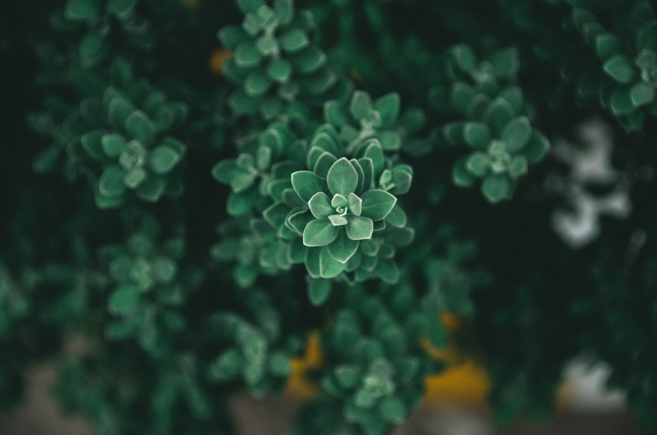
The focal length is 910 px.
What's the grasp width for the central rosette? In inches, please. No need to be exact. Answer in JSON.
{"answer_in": 2}
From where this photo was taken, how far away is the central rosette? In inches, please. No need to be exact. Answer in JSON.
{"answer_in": 18}
